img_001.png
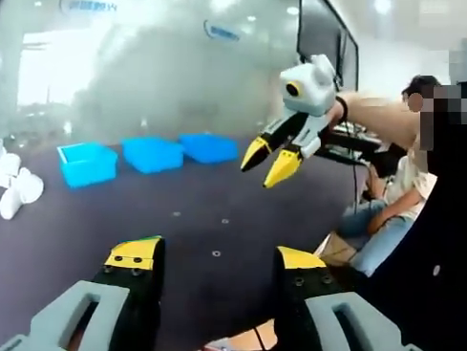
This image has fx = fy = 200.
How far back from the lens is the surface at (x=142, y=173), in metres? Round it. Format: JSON {"result_m": 0.44}
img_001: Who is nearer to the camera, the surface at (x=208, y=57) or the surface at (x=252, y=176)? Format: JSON {"result": "surface at (x=252, y=176)"}
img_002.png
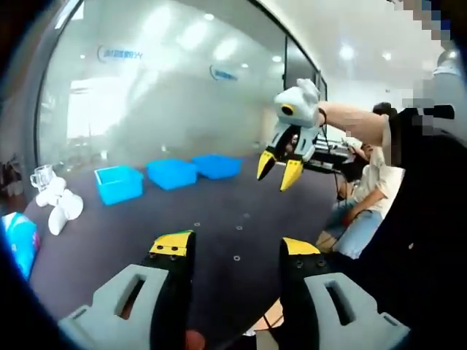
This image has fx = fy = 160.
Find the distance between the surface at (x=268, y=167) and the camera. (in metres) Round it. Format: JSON {"result_m": 0.30}
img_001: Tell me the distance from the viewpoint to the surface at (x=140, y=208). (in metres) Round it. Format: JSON {"result_m": 0.30}
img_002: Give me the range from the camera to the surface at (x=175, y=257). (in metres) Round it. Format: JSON {"result_m": 0.07}
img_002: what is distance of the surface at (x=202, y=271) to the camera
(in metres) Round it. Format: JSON {"result_m": 0.15}
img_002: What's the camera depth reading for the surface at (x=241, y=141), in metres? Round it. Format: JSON {"result_m": 1.09}
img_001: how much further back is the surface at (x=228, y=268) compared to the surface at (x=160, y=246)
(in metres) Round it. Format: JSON {"result_m": 0.10}
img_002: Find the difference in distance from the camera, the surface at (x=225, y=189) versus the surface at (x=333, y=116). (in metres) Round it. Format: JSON {"result_m": 0.14}
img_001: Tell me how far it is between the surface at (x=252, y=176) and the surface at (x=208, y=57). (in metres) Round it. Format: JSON {"result_m": 0.65}
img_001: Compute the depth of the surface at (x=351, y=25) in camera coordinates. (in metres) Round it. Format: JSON {"result_m": 1.99}
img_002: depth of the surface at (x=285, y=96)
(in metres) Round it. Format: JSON {"result_m": 0.24}
